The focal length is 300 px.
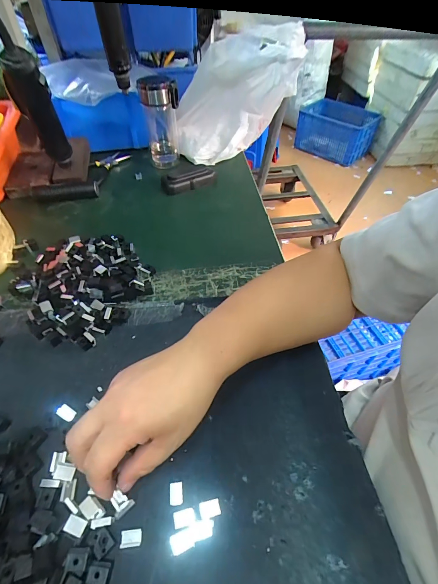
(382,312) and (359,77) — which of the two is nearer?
(382,312)

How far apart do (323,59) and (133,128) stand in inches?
90.54

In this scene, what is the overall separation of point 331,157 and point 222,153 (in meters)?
1.82

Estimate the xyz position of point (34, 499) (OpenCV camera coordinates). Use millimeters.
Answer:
(-158, 178, 259)

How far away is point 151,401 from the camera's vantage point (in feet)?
0.77

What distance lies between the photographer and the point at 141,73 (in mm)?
721

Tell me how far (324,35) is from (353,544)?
1029mm

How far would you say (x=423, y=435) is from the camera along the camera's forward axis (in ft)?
0.82

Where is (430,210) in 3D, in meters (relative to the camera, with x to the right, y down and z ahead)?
(0.187, -0.072, 0.267)

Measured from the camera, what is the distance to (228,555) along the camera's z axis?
242 millimetres

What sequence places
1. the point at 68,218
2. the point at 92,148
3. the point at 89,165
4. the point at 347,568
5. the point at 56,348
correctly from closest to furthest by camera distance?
the point at 347,568 < the point at 56,348 < the point at 68,218 < the point at 89,165 < the point at 92,148

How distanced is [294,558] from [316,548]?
2.0 cm

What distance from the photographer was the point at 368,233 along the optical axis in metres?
0.33

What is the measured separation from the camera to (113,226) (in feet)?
1.83

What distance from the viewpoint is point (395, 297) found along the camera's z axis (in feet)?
1.01

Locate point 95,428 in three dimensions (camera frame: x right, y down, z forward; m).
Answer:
(-0.097, 0.107, 0.237)

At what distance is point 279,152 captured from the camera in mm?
2073

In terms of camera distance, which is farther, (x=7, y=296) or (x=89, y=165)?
(x=89, y=165)

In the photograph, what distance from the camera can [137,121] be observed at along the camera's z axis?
634 mm

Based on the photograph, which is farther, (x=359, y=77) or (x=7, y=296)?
(x=359, y=77)

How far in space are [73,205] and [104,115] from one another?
0.724 feet

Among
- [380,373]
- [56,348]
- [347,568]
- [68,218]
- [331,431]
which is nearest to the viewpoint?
[347,568]

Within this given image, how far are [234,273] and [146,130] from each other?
426 millimetres
